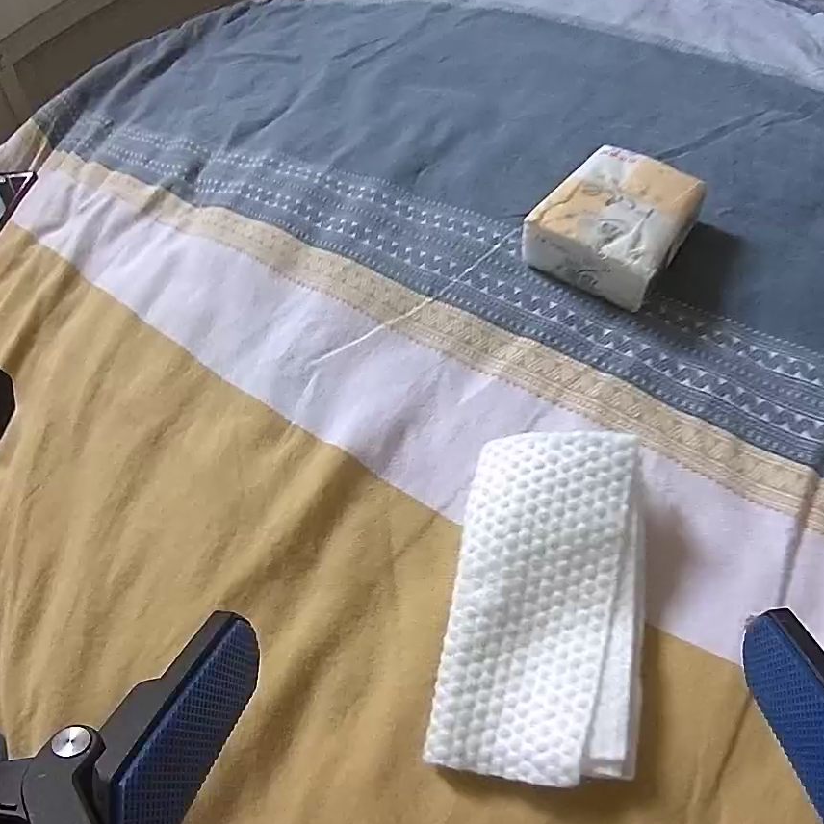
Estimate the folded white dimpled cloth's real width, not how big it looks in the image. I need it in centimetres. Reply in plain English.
Somewhere near 5.3 cm.
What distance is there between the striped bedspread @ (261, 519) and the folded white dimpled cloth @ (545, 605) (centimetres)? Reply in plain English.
approx 9.9 cm
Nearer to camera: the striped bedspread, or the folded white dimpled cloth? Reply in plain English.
The folded white dimpled cloth.
